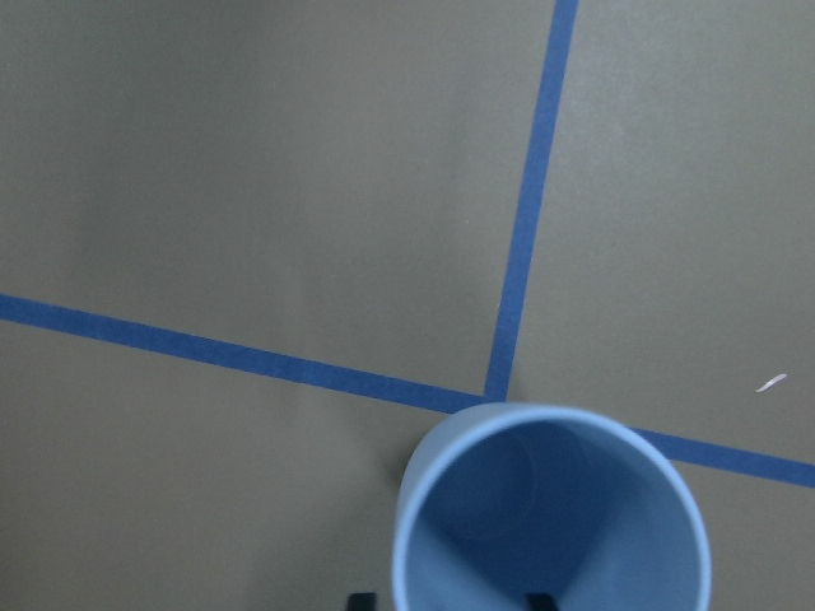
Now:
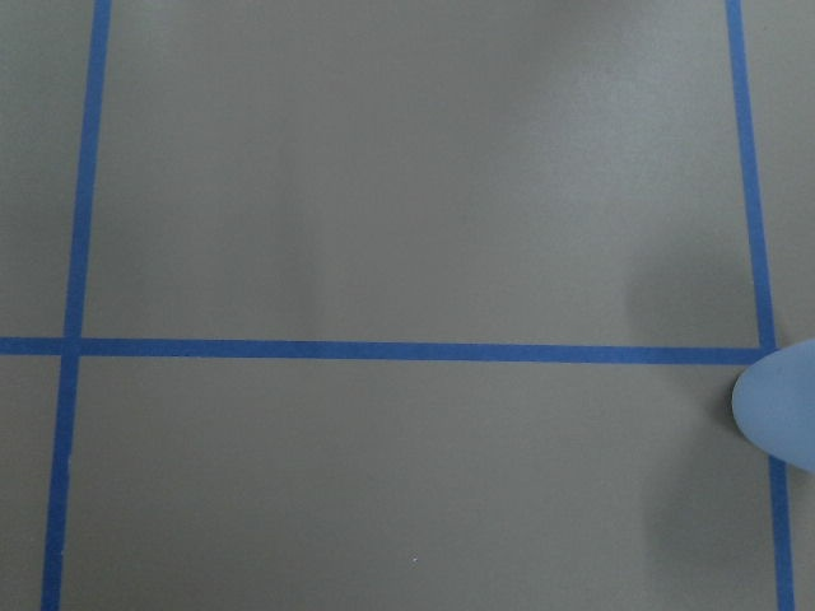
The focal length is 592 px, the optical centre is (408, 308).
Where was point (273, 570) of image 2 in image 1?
out of view
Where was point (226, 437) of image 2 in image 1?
out of view
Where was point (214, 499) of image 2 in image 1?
out of view
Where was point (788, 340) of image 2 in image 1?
[525, 393]
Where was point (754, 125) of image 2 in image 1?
[560, 88]
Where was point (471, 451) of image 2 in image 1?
[42, 457]
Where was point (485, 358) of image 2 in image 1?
[94, 334]
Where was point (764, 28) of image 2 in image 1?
out of view
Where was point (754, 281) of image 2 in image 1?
[499, 304]
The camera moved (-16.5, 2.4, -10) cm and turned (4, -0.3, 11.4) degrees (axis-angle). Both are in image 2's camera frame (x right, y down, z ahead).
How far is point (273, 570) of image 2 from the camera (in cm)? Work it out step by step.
Match in image 1: out of view, so can't triangulate
Depth ≈ 31.9 cm
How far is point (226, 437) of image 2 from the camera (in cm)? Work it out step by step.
Match in image 1: out of view, so can't triangulate
Depth ≈ 32.8 cm
